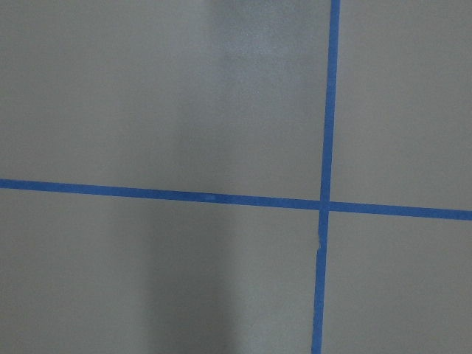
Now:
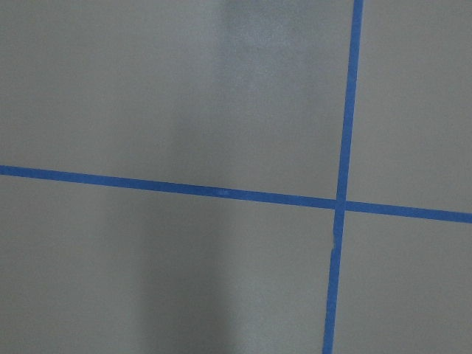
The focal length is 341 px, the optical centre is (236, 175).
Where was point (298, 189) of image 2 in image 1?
[282, 192]
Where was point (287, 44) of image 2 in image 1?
[268, 51]
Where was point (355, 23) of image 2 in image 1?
[332, 28]
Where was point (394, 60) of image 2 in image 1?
[372, 63]
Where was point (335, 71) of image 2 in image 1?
[315, 75]
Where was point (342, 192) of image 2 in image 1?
[325, 193]
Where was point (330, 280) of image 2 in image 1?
[317, 279]
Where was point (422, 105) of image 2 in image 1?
[400, 106]
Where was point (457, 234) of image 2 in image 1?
[440, 230]
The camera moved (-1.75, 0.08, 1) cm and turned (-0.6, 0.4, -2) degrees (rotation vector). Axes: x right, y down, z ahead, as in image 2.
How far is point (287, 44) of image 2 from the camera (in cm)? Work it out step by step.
Match in image 1: (268, 51)
Lens distortion: small
Corrected for the turn = (268, 51) rotated by (0.6, -0.4, 2) degrees = (270, 48)
Disparity in x = 270 - 287 = -17 px
Pixels from centre = 270 - 236 = 34 px
Depth = (focal length * move right - pixels from centre * move ahead) / disparity = (341 * (-1.75) - 34 * 1) / (-17) = (-596.75 - 34) / (-17) = -630.75 / (-17) = 37.1 cm
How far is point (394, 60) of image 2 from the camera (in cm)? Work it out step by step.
Match in image 1: (372, 63)
Lens distortion: small
Corrected for the turn = (372, 63) rotated by (0.6, -0.4, 2) degrees = (374, 64)
Disparity in x = 374 - 394 = -20 px
Pixels from centre = 374 - 236 = 138 px
Depth = (focal length * move right - pixels from centre * move ahead) / disparity = (341 * (-1.75) - 138 * 1) / (-20) = (-596.75 - 138) / (-20) = -734.75 / (-20) = 36.7 cm
